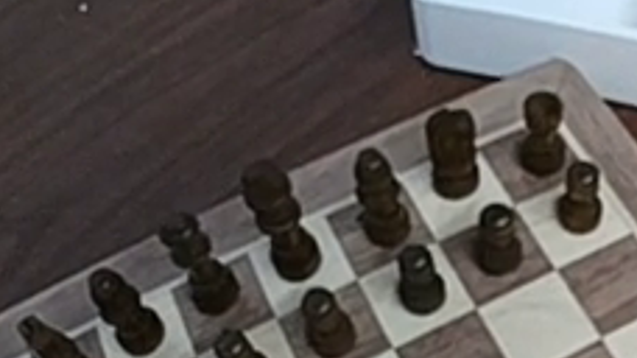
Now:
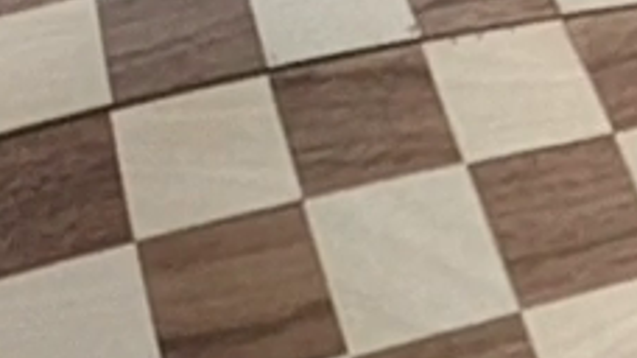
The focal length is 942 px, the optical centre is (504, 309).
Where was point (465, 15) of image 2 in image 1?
out of view
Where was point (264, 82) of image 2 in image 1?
out of view
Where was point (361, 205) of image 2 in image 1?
out of view
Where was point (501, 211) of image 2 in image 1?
out of view
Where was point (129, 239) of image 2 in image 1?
out of view
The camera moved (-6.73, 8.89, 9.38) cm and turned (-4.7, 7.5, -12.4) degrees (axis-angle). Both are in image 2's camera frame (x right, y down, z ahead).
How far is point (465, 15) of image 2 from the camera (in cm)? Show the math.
In image 1: out of view, so can't triangulate
Estimated depth ≈ 18.4 cm
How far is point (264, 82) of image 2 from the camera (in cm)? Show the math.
In image 1: out of view, so can't triangulate
Estimated depth ≈ 17.0 cm
